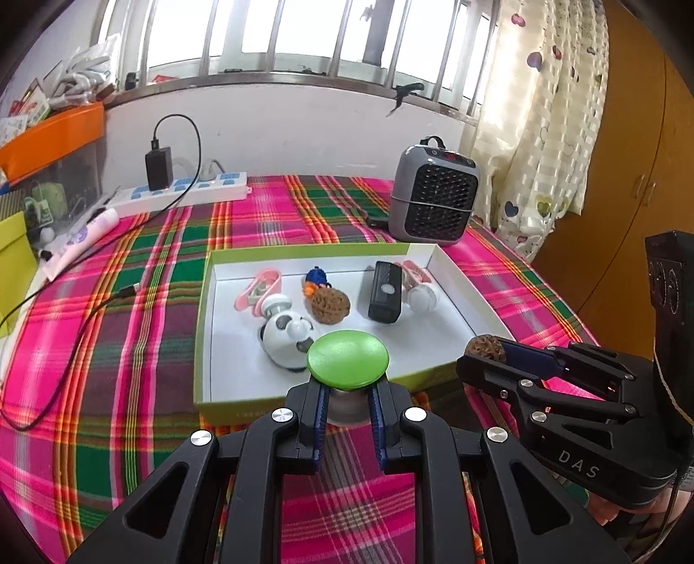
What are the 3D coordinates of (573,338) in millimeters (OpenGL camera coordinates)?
(311, -60, -265)

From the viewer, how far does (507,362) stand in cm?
15.1

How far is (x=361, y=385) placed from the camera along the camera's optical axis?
94mm

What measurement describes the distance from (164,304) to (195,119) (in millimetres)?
437

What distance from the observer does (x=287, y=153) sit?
51.8cm

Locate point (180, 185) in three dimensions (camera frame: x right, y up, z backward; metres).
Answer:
(-0.270, 0.178, -0.347)

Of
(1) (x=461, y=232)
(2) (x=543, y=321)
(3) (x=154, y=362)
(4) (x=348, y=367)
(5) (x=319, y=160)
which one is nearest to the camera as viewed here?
(4) (x=348, y=367)

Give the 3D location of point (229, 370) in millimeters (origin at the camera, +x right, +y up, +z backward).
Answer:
(-84, -54, -172)

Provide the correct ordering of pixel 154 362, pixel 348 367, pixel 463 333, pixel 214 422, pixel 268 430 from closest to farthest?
pixel 268 430 < pixel 348 367 < pixel 214 422 < pixel 154 362 < pixel 463 333

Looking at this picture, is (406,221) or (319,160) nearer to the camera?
(406,221)

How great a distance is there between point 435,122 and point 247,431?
2.449 feet

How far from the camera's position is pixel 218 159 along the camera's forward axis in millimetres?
470

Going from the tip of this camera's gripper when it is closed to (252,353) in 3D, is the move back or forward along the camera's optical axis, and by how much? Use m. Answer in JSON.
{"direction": "forward", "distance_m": 0.057}

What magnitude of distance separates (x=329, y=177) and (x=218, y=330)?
0.43 meters

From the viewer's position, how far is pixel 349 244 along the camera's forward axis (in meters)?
0.26

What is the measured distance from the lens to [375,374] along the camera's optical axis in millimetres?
98

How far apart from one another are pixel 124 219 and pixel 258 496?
1.469 feet

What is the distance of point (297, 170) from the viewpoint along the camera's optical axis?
0.55 meters

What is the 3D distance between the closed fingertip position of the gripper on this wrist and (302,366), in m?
0.06

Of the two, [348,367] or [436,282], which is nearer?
[348,367]

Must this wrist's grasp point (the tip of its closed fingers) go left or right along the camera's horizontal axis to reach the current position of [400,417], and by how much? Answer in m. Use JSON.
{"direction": "right", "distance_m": 0.017}

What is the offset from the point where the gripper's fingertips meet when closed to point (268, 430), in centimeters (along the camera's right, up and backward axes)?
(-2.3, -0.5, 6.1)

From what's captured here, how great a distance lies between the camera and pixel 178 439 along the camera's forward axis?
12.7 centimetres

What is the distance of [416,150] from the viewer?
0.28 metres

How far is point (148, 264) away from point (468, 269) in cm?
39.8

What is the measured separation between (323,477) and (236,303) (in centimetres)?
14.8
